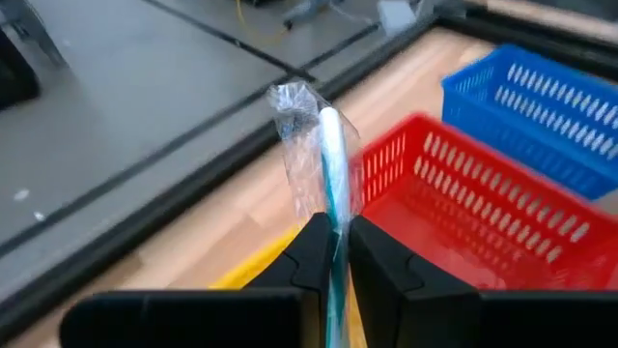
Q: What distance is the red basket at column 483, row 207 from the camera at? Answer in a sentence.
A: The camera is 9.1 inches from the red basket at column 483, row 207.
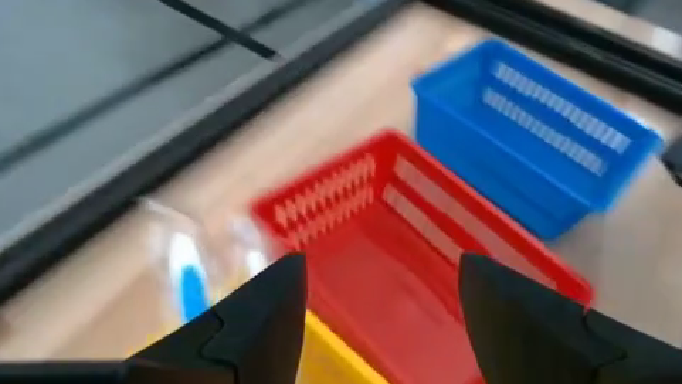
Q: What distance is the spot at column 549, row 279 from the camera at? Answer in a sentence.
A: The camera is 9.7 inches from the spot at column 549, row 279.
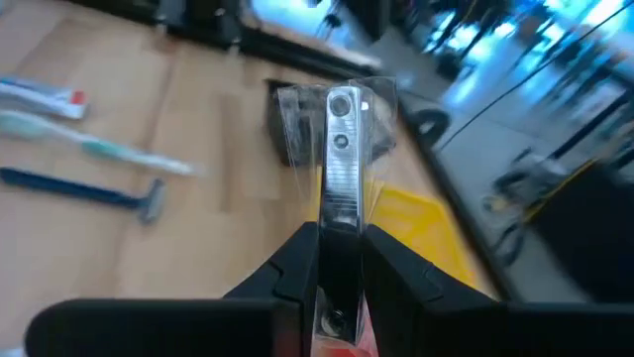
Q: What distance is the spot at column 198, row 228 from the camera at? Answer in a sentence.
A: The camera is 11.0 inches from the spot at column 198, row 228.
